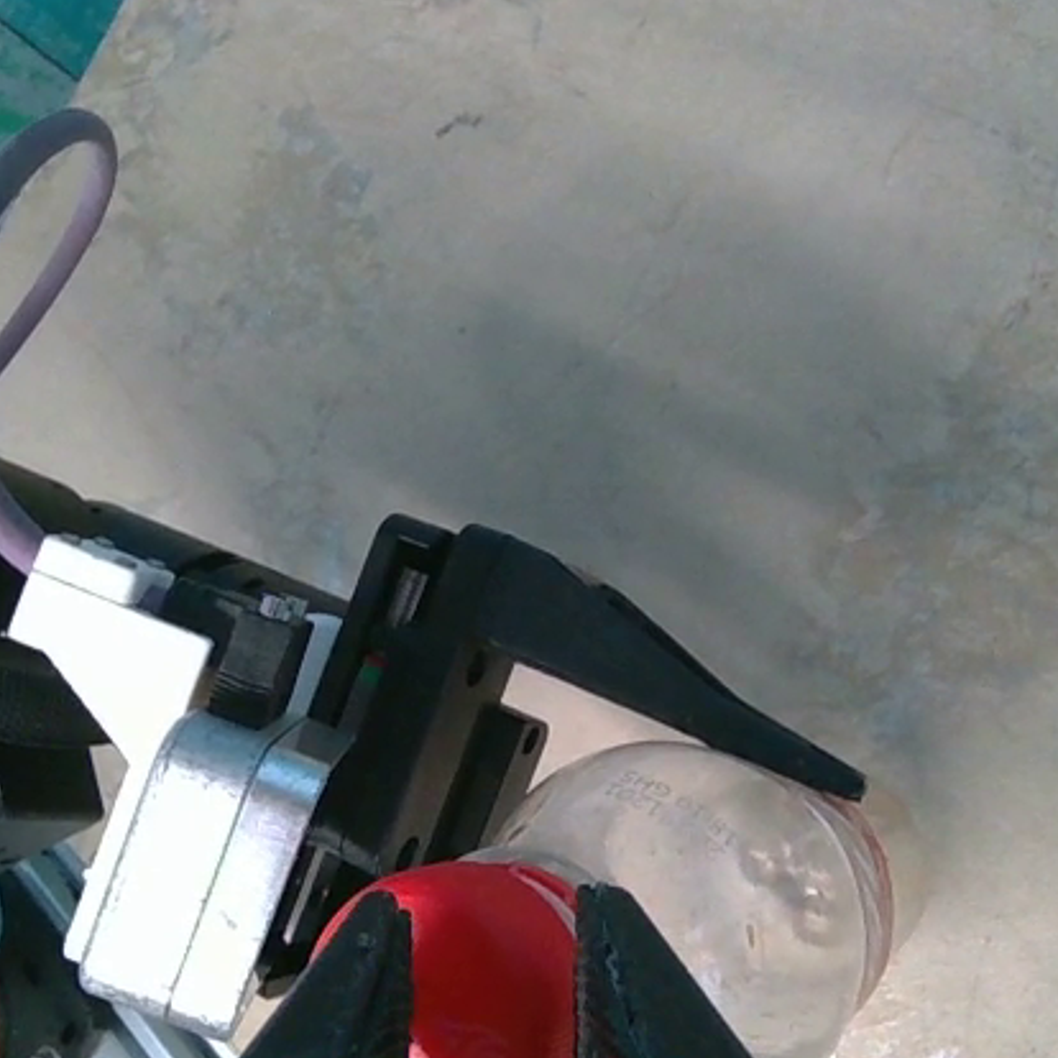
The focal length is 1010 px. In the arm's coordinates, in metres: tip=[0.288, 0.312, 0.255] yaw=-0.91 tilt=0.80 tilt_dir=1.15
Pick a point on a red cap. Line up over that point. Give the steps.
Red cap: at (486, 1028)
Where the gripper would land: (522, 934)
Error right in the image ~ -0.003 m
Error up in the image ~ -0.008 m
Image right, in the arm's axes = (cos(yaw), sin(yaw)) = (cos(-0.91), sin(-0.91)) = (0.614, -0.790)
Image up, in the arm's axes = (-sin(yaw), cos(yaw)) = (0.790, 0.614)
Move = error right * image right + error up * image up = -0.003 * (0.614, -0.790) + (-0.008) * (0.790, 0.614) = (-0.008, -0.003) m
Target = tip + move = (0.288, 0.312) + (-0.008, -0.003) = (0.280, 0.309) m
Length of the move = sqrt((-0.008)**2 + (-0.003)**2) = 0.009 m
Already lined up (within 0.02 m)? 0.009 < 0.02, so yes
